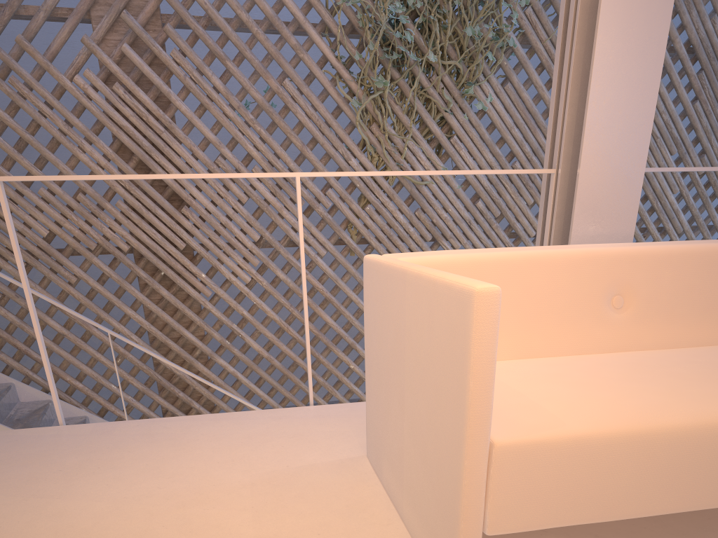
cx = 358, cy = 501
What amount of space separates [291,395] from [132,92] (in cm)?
131

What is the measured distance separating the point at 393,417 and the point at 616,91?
0.87 m

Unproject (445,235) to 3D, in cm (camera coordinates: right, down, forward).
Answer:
(41, -125, 272)

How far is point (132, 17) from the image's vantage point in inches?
81.0

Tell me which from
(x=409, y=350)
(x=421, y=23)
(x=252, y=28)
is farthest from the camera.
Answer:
(x=421, y=23)

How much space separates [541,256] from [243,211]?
192 cm

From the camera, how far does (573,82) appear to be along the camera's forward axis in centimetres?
118

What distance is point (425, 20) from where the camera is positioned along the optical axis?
2314 mm

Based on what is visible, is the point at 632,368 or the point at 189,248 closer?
the point at 632,368

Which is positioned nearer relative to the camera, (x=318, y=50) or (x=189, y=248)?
(x=189, y=248)

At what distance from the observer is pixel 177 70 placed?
215 cm

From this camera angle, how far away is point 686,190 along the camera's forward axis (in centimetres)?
298

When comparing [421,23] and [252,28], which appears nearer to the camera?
[252,28]

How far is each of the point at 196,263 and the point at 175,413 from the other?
2.18 ft

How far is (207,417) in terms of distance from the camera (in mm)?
1317

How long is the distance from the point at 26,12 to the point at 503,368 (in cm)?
242

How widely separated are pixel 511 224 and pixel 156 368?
1828 millimetres

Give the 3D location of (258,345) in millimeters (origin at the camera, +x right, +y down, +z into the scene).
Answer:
(-466, -718, 2669)

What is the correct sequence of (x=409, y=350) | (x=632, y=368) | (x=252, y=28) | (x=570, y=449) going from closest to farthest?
(x=570, y=449) → (x=409, y=350) → (x=632, y=368) → (x=252, y=28)

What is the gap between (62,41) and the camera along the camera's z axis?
2.07m

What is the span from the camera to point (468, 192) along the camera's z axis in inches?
155

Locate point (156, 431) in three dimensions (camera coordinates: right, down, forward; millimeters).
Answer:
(-434, -147, 1233)

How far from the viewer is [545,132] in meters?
2.66
